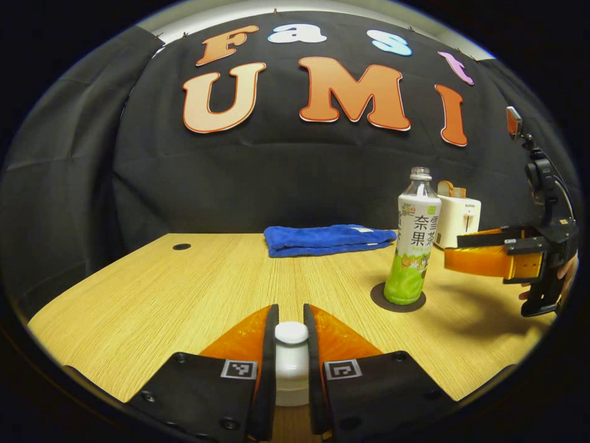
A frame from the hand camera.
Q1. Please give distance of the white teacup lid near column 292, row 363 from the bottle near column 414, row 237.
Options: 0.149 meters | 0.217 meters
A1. 0.217 meters

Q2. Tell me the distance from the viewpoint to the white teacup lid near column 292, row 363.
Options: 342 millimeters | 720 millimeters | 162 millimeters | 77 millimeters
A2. 77 millimeters

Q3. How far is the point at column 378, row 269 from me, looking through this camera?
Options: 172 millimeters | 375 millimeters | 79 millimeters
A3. 375 millimeters

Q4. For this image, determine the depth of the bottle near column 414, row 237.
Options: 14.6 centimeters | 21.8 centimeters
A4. 21.8 centimeters

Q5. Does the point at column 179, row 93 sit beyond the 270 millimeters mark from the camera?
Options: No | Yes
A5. Yes

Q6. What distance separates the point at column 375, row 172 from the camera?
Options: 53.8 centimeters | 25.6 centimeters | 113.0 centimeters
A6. 53.8 centimeters

